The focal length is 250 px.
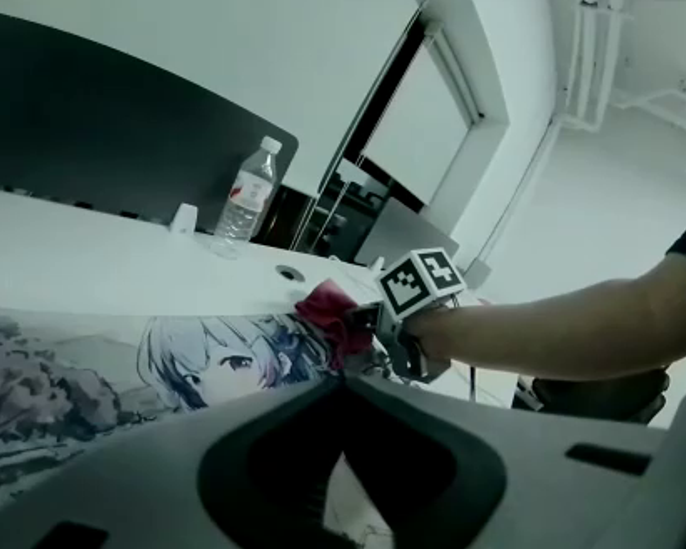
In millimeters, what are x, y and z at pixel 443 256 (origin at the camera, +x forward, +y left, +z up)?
(318, -132, 23)

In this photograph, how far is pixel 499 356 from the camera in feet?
0.791

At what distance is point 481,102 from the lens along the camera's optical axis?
3.706 feet

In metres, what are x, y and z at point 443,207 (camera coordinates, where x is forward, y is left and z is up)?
(1.407, -0.597, 0.394)

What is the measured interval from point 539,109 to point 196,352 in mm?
2546

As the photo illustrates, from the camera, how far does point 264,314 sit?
1.180ft

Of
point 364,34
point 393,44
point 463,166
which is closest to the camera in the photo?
point 364,34

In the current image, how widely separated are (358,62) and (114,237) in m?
0.779

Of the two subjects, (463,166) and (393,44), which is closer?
(393,44)

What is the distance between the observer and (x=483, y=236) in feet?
6.499

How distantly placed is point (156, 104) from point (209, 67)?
0.246 m

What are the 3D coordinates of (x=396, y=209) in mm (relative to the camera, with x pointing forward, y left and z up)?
(788, -173, 211)

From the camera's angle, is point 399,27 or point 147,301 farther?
point 399,27

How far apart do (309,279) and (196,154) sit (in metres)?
0.334

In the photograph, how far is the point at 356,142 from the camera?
89.1cm

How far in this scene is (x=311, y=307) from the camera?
1.371 feet

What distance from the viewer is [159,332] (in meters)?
0.227

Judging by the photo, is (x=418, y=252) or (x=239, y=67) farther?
(x=239, y=67)

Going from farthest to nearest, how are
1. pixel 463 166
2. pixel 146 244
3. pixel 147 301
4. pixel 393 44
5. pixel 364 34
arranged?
1. pixel 463 166
2. pixel 393 44
3. pixel 364 34
4. pixel 146 244
5. pixel 147 301

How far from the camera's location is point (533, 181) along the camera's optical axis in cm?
203.1

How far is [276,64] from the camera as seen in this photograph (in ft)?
1.634

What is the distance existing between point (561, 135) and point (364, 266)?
277.5 centimetres

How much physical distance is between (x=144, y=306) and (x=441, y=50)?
1.331 m
